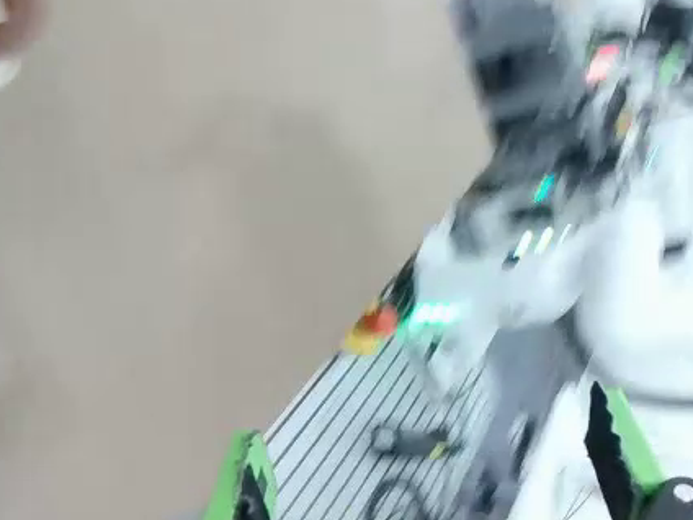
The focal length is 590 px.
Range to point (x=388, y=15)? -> about 29.5 in
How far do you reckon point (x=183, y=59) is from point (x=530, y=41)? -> about 87.7 in
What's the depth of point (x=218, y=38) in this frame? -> about 20.4 in
